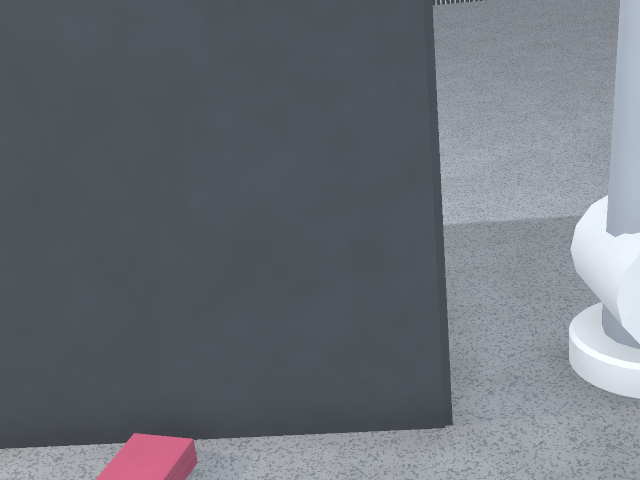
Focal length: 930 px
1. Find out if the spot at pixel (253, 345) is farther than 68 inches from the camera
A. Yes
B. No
B.
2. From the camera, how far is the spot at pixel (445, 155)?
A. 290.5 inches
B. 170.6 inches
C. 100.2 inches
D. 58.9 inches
D.
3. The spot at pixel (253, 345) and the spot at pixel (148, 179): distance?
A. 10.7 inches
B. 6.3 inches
B.
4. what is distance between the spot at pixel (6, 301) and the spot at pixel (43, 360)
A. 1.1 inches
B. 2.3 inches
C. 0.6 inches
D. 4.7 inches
B.
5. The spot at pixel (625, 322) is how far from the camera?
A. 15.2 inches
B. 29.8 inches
B.
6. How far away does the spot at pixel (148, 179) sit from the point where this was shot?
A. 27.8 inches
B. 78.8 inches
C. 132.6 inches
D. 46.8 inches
A.
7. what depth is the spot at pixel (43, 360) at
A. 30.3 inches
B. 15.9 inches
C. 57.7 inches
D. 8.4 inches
A.
